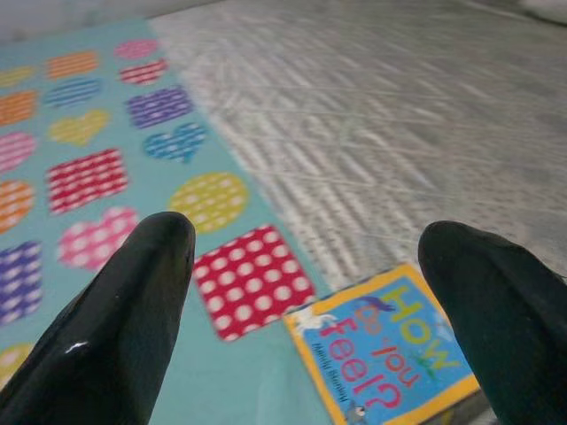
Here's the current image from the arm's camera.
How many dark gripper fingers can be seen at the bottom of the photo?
There are two dark gripper fingers.

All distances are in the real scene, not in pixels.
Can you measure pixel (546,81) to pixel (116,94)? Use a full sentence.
A straight line from pixel (546,81) to pixel (116,94) would be 97.2cm long.

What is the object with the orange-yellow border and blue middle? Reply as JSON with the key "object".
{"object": "book"}

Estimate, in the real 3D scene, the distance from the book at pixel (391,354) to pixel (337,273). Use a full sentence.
Measured in 3D, the distance from the book at pixel (391,354) to pixel (337,273) is 12.5cm.

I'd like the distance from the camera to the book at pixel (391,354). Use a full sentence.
The estimated depth of the book at pixel (391,354) from the camera is 39.6cm.

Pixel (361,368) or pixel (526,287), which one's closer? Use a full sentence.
Between pixel (526,287) and pixel (361,368), the one that comes first in depth is pixel (526,287).

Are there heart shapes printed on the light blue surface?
Yes, there are.

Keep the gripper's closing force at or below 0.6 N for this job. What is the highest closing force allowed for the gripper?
0.6 N

